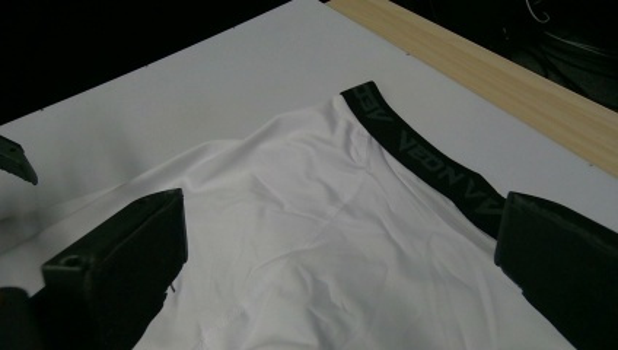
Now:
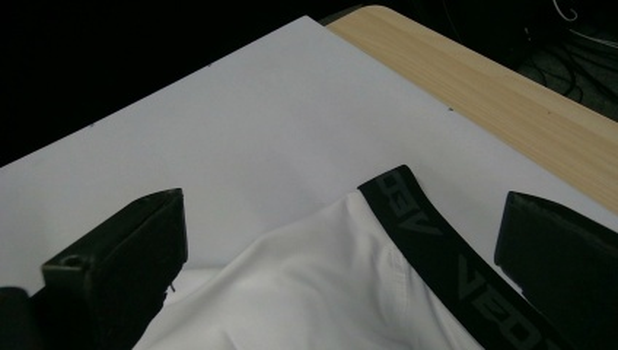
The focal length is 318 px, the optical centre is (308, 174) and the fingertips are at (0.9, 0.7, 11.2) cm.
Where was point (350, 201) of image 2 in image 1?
[335, 100]
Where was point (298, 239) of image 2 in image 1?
[299, 120]
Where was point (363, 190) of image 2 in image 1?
[344, 94]
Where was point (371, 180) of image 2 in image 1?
[349, 89]
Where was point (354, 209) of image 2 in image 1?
[337, 105]
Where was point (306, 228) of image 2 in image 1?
[305, 113]
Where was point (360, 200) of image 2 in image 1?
[341, 100]
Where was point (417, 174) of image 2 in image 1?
[380, 88]
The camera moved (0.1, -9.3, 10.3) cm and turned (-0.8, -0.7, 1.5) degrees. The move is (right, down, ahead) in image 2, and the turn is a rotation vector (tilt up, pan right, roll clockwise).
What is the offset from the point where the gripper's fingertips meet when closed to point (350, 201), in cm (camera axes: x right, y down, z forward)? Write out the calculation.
In image 1: (335, 100)
Lens distortion: small
Without the rotation = (335, 100) rotated by (0.8, 0.7, -1.5) degrees = (337, 94)
Disparity in y = 94 - 201 = -107 px
Pixels from centre = 94 - 174 = -80 px
Depth = (focal length * move down - pixels from centre * move ahead) / disparity = (318 * (-9.3) - (-80) * 10.3) / (-107) = (-2957.4 - (-824)) / (-107) = -2133.4 / (-107) = 19.9 cm
Right of the camera = (x - centre x) * depth / focal length = (350 - 308) * 19.9 / 318 = 2.6 cm
Down from the camera = (y - centre y) * depth / focal length = (201 - 174) * 19.9 / 318 = 1.7 cm
From the fingertips = (right, down, depth) - fingertips = (2.6, 1.7, 19.9) - (0.9, 0.7, 11.2) = (1.7, 1.0, 8.7) cm
Between the fingers? no
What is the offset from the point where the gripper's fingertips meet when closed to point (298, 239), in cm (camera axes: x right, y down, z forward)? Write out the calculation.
In image 1: (299, 120)
Lens distortion: small
Without the rotation = (299, 120) rotated by (0.8, 0.7, -1.5) degrees = (301, 116)
Disparity in y = 116 - 239 = -123 px
Pixels from centre = 116 - 174 = -58 px
Depth = (focal length * move down - pixels from centre * move ahead) / disparity = (318 * (-9.3) - (-58) * 10.3) / (-123) = (-2957.4 - (-597.4)) / (-123) = -2360 / (-123) = 19.2 cm
Right of the camera = (x - centre x) * depth / focal length = (298 - 308) * 19.2 / 318 = -0.6 cm
Down from the camera = (y - centre y) * depth / focal length = (239 - 174) * 19.2 / 318 = 3.9 cm
From the fingertips = (right, down, depth) - fingertips = (-0.6, 3.9, 19.2) - (0.9, 0.7, 11.2) = (-1.5, 3.2, 8.0) cm
Between the fingers? no
